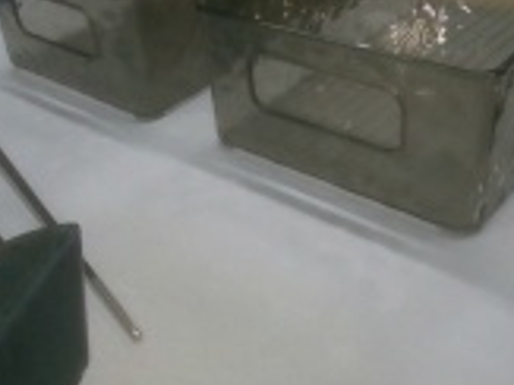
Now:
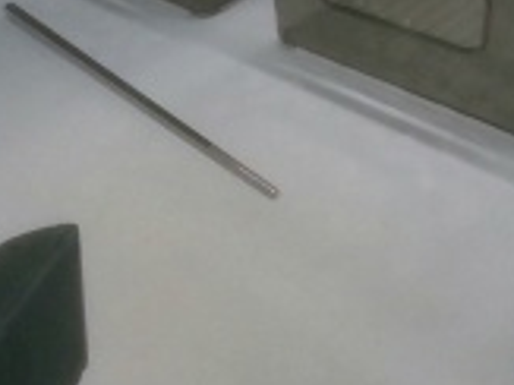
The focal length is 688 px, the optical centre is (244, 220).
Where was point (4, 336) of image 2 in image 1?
on the gripper
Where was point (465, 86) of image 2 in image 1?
[388, 181]
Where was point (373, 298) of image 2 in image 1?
[313, 382]
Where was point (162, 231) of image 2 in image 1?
[111, 326]
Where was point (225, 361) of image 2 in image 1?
out of view
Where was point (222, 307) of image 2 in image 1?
out of view
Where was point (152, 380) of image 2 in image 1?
out of view
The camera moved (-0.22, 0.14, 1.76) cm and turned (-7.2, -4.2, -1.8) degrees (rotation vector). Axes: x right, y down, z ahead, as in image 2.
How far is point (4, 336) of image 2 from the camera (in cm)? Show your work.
In image 1: it moves with the camera, so can't triangulate
Depth by eye ≈ 7.2 cm
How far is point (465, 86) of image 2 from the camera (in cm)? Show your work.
In image 1: (388, 181)
Lens distortion: small
With the camera's turn undone = (388, 181) rotated by (7.2, 4.2, 1.8) degrees = (447, 97)
Shift in x = 447 − 465 = -18 px
Pixels from centre = 447 − 244 = 203 px
Depth = (focal length × move right − pixels from centre × move ahead) / shift = (688 × (-0.22) − 203 × 1.76) / (-18) = (-151.36 − 357.28) / (-18) = -508.64 / (-18) = 28.3 cm
